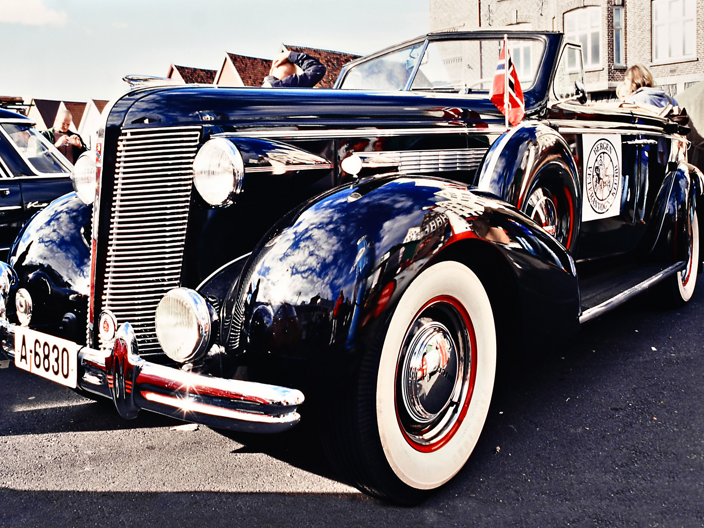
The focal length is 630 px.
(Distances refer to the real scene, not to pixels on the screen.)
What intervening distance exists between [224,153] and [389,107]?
0.94 metres

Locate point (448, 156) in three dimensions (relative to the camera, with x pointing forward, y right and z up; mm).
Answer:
(2875, 438, 491)

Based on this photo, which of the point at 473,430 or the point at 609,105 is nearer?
the point at 473,430

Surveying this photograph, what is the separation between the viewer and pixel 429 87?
3556mm

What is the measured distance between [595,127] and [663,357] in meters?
1.33

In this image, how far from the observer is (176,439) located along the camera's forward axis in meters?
2.62

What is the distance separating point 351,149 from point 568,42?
1.90 metres

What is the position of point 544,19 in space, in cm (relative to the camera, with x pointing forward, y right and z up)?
(1840, 562, 711)

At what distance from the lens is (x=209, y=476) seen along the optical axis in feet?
7.49

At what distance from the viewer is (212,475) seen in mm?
2291

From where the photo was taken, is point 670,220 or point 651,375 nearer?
point 651,375

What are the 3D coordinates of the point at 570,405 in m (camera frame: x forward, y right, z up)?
(2.87, 0.99, -0.64)

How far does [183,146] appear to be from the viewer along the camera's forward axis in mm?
2165

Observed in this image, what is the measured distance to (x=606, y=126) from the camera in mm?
3707

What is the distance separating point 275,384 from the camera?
5.90 feet

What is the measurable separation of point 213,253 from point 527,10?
62.5 feet

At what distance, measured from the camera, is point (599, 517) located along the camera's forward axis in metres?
1.96

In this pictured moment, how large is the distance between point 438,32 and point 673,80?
15604mm

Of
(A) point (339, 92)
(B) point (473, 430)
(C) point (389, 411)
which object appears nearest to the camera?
(C) point (389, 411)

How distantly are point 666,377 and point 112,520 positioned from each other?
2.63 meters

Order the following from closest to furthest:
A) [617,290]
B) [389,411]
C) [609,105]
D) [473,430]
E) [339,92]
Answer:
[389,411] < [473,430] < [339,92] < [617,290] < [609,105]

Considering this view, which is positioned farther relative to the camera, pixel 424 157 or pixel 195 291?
pixel 424 157

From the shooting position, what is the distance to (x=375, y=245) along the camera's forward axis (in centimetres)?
185
